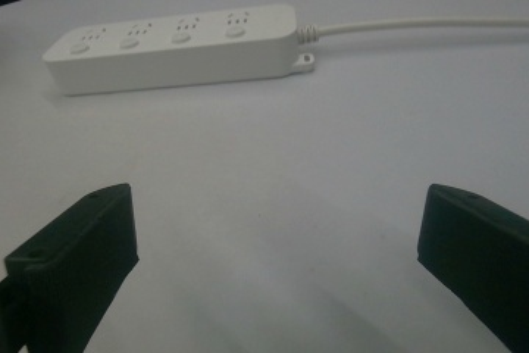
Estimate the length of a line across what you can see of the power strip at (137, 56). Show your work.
Real size ≈ 19.3 cm
Opposite edges: (47, 67), (296, 38)
Size in pixels = √((296 − 47)² + (67 − 38)²) = 251 px
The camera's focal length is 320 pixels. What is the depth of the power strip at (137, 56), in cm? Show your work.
Distance = focal length × real size ÷ size in pixels = 320 × 19.3 ÷ 251 = 24.6 cm
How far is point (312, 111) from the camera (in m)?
0.212
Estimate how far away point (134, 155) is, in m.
0.202
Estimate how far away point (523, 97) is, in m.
0.195
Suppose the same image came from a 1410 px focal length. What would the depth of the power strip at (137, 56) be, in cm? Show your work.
Distance = focal length × real size ÷ size in pixels = 1410 × 19.3 ÷ 251 = 108.4 cm
